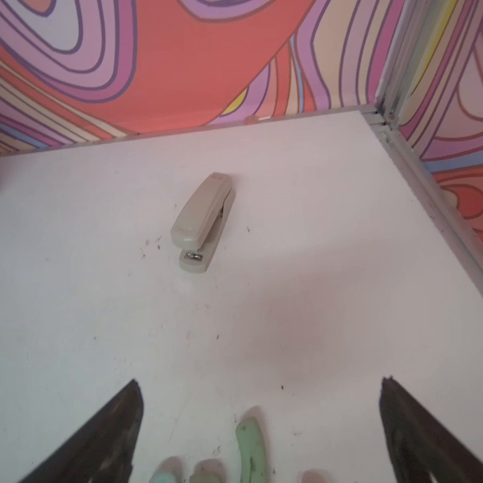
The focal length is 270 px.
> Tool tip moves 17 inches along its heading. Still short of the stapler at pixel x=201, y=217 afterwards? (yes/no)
No
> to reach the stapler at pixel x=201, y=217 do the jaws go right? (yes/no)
No
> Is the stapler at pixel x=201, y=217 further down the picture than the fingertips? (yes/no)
No
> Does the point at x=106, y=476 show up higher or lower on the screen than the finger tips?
Lower
